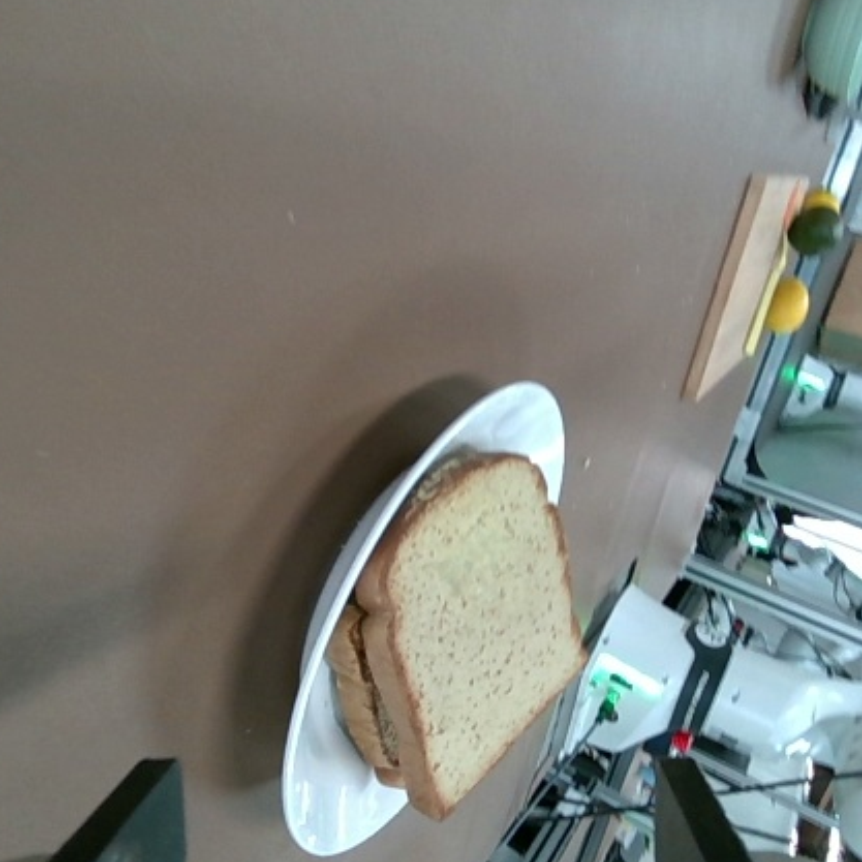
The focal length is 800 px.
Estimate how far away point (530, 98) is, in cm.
33.1
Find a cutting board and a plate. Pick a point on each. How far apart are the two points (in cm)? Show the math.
Cutting board: pixel (776, 195), depth ~ 87.4 cm
Plate: pixel (337, 805), depth ~ 35.0 cm
Difference across the image ~ 59.7 cm
Depth difference = 87.4 - 35.0 = 52.4 cm
Total distance = sqrt(difference across the image**2 + depth difference**2) = sqrt(59.7**2 + 52.4**2) = 79.4 cm
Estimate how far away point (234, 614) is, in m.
0.28
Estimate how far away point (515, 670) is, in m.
0.36
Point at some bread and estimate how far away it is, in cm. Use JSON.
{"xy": [472, 629], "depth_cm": 33.7}
